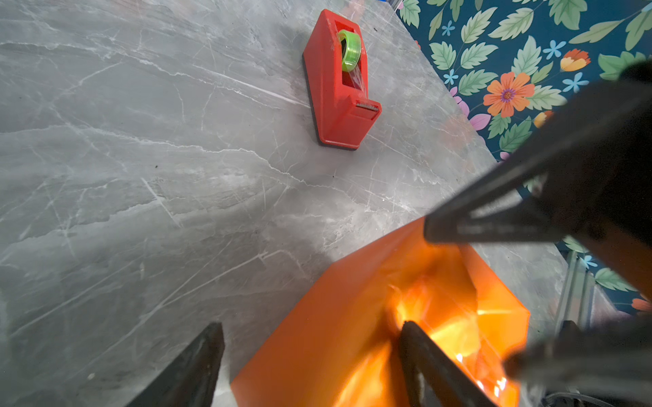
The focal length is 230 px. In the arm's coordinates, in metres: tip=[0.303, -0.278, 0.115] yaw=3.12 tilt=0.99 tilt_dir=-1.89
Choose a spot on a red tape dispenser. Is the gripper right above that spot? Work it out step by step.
Red tape dispenser: pixel (338, 88)
Going straight down, the gripper lands at: (254, 333)
Offset right in the picture ≈ 0.062 m
Offset up in the picture ≈ 0.239 m
Picture right, in the arm's axes = (cos(yaw), sin(yaw)) = (cos(3.12), sin(3.12)) = (-1.000, 0.022)
Picture up, in the arm's axes = (-sin(yaw), cos(yaw)) = (-0.022, -1.000)
Move = offset right × picture right + offset up × picture up = 0.062 × (-1.000, 0.022) + 0.239 × (-0.022, -1.000) = (-0.067, -0.238) m
Target = tip + move = (0.303, -0.278) + (-0.067, -0.238) = (0.236, -0.516) m
Distance to move = √((-0.067)² + (-0.238)²) = 0.247 m
Lined up (within 0.02 m)? 0.247 ≥ 0.02, so no
